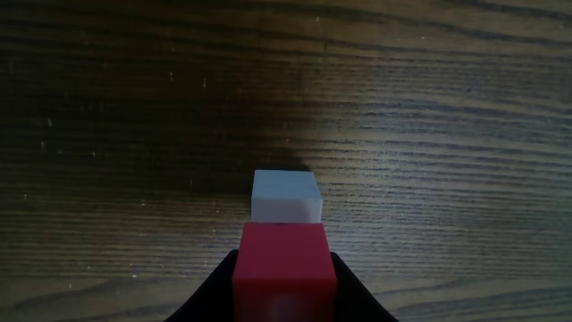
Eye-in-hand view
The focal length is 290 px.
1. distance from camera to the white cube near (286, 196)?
about 4.1 inches
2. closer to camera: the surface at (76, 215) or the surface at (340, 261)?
the surface at (340, 261)
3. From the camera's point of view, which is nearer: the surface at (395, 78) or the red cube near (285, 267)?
the red cube near (285, 267)
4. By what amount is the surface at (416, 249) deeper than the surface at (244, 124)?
about 0.9 inches
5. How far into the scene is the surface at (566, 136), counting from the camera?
about 5.0 inches
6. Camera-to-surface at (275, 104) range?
about 4.7 inches
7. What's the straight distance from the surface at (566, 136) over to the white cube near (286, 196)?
about 5.1 inches
